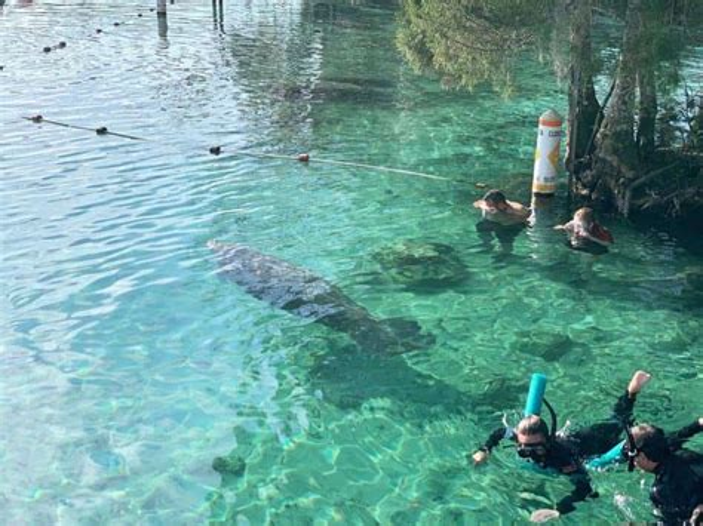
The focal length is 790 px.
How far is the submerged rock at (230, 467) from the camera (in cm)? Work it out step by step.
Edges: (211, 464), (245, 468)
True size ≈ 33.1 cm
Apparent size = √((245 - 211)² + (468 - 464)²) = 34 px
Distance = focal length × true size / apparent size = 790 × 33.1 / 34 = 769.1 cm
